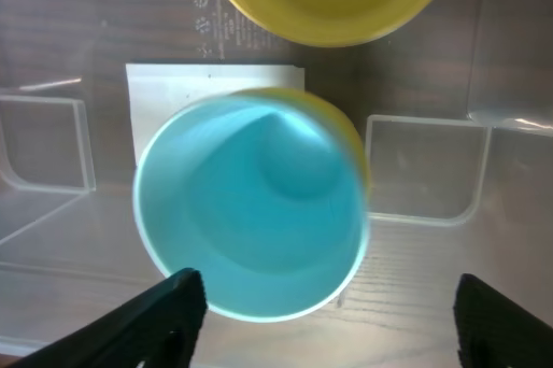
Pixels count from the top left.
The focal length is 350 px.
1. Teleop check — nudging the hand 5 centimetres forward, would it still be short of the light-blue bowl at pixel (296, 248)? (yes/no)
yes
2. how much left or right till im lined up with the light-blue bowl at pixel (296, 248)
(in centimetres)
Something like 1.5 centimetres left.
3. how far is the yellow bowl at pixel (324, 13) away from the gripper tips
(in centimetres)
The yellow bowl at pixel (324, 13) is 14.9 centimetres away.
